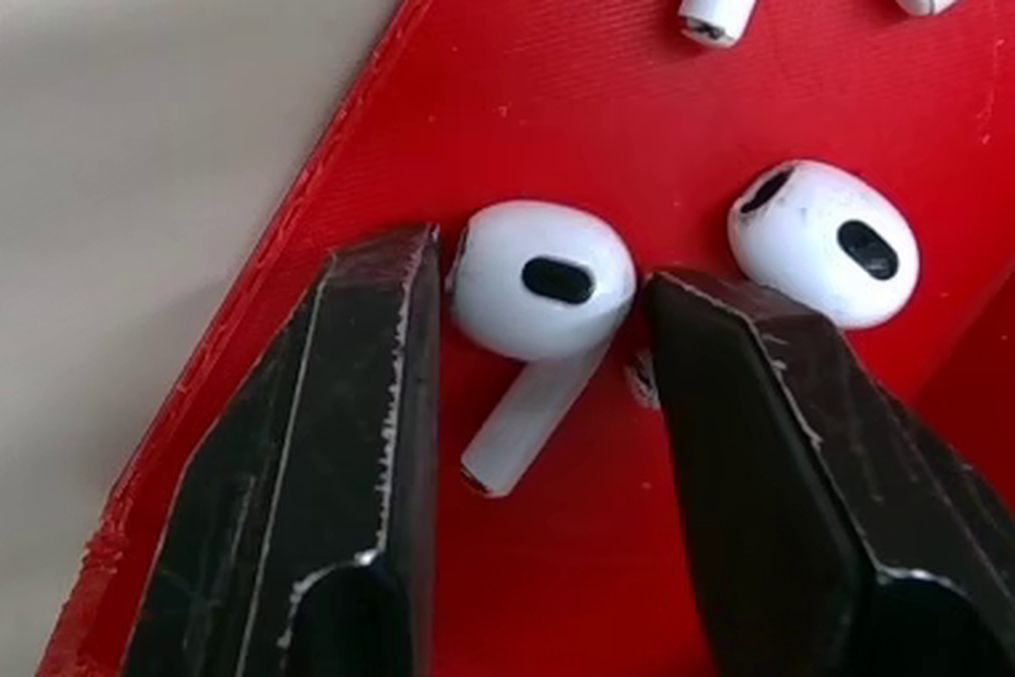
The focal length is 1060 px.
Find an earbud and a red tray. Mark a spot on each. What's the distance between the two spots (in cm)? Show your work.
Earbud: at (856, 246), depth ≈ 9.7 cm
Red tray: at (427, 94), depth ≈ 9.9 cm
Offset across the image ≈ 4.2 cm
Depth offset = 9.9 - 9.7 = 0.2 cm
Distance = √(offset across the image² + depth offset²) = √(4.2² + 0.2²) = 4.2 cm
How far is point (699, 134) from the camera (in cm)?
10.3
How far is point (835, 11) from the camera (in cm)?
10.1
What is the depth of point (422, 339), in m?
0.081
